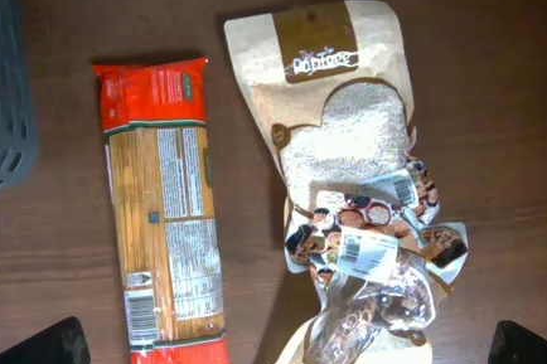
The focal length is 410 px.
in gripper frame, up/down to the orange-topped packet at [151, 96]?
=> up by 0.1 cm
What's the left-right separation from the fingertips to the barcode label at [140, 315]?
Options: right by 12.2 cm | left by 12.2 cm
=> left by 12.2 cm
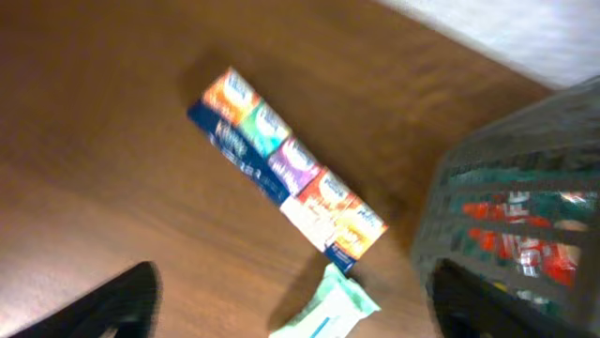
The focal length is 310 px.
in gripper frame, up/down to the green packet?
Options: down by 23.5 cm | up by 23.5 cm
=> down by 23.5 cm
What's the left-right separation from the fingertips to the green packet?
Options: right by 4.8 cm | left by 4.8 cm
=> right by 4.8 cm
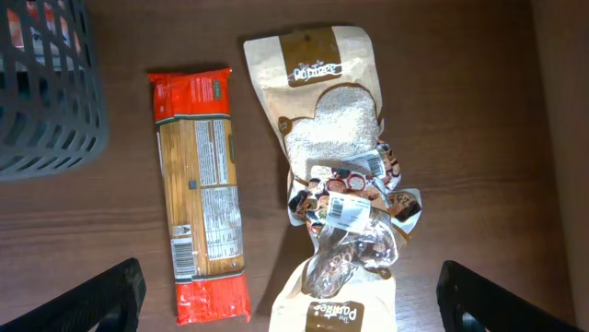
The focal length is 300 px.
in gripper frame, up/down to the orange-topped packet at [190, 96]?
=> up by 0.1 cm
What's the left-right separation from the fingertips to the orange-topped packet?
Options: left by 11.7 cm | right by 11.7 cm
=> left by 11.7 cm
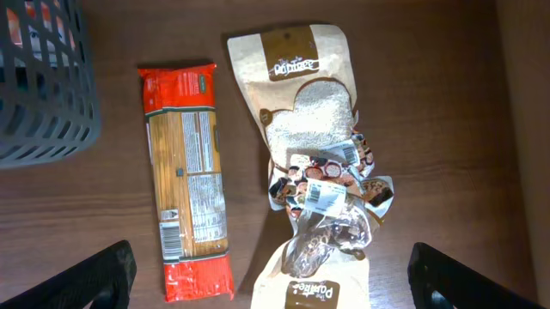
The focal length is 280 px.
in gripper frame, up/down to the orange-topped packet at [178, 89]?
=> up by 0.1 cm
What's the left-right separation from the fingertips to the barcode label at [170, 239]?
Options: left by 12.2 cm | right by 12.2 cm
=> left by 12.2 cm
